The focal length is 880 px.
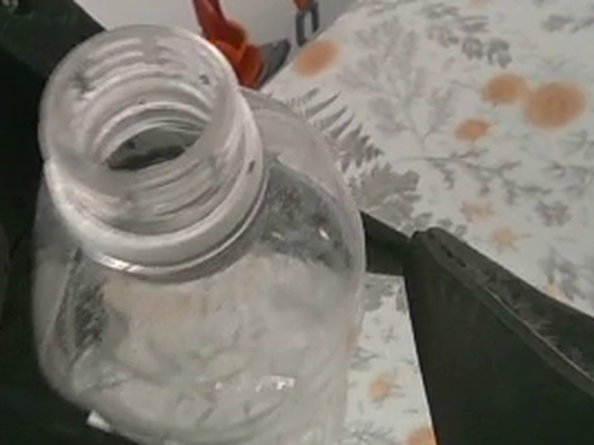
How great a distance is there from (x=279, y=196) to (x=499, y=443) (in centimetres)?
5.1

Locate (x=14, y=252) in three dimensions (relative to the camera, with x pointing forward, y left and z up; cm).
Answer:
(20.5, 6.7, -0.7)

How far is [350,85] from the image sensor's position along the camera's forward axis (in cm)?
69.6

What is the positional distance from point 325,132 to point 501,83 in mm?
135

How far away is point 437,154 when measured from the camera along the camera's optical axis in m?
0.615

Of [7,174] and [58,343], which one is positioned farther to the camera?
[7,174]

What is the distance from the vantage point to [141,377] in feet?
0.513

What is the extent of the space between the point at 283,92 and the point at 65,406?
56.8 cm

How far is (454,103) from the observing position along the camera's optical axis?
635 millimetres

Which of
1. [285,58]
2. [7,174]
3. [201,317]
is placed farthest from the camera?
[285,58]

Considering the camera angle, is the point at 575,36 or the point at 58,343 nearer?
the point at 58,343

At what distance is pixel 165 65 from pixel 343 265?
50 mm

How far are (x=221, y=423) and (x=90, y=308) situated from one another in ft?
0.140

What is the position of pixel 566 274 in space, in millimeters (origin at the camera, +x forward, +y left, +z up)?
(520, -152, -28)

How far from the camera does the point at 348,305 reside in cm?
16.0

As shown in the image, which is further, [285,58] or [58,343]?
[285,58]

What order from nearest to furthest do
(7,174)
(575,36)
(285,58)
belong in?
1. (7,174)
2. (575,36)
3. (285,58)

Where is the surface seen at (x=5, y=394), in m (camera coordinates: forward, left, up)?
(0.176, 0.059, -0.035)

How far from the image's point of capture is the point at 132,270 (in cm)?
13.2

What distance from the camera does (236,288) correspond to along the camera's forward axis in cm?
14.2

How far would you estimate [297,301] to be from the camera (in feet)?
0.490

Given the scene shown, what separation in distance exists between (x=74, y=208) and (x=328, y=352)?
63 millimetres

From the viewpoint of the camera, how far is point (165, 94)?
4.92 inches
